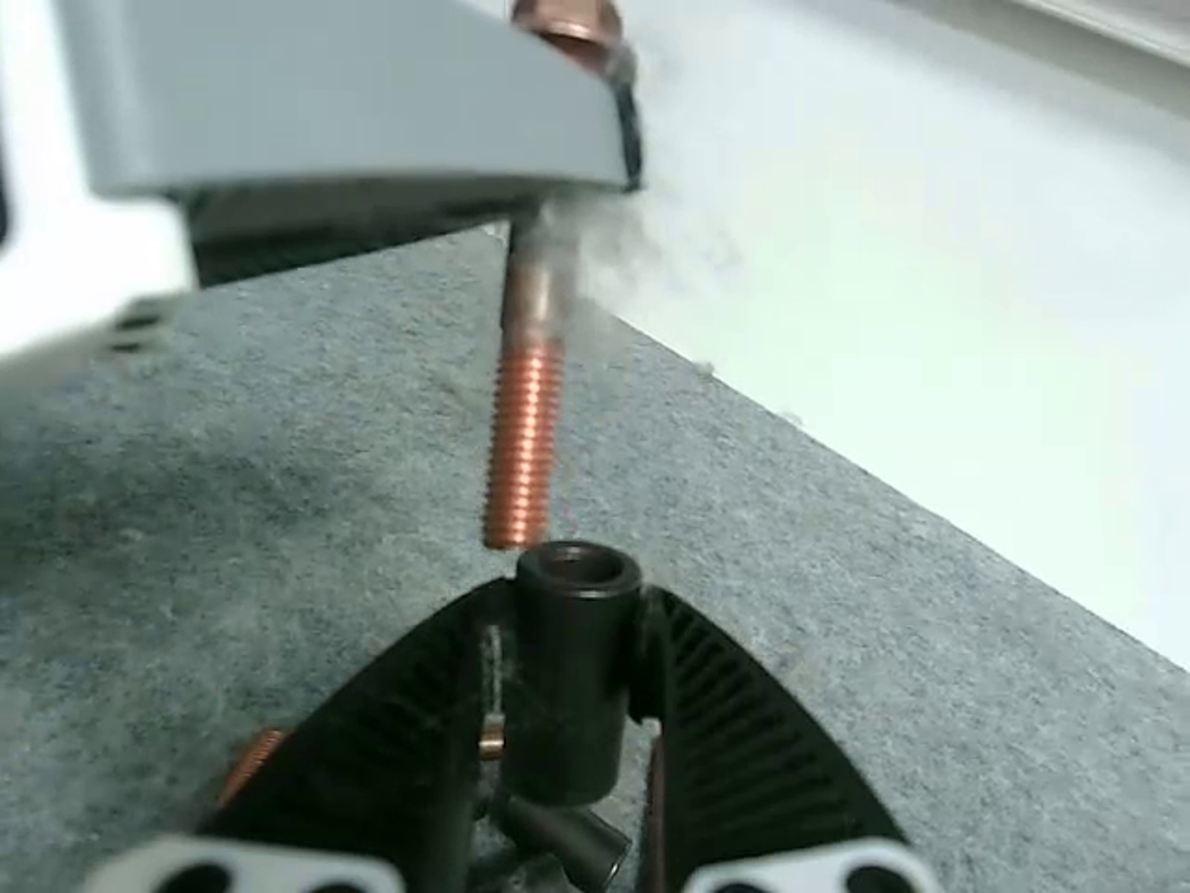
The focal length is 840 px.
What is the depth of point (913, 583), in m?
0.40
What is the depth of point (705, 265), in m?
0.51
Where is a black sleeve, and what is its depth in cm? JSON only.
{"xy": [573, 659], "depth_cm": 11.9}
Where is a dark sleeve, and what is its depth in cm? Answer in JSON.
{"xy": [579, 843], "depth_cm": 22.0}
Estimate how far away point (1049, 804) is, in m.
0.31
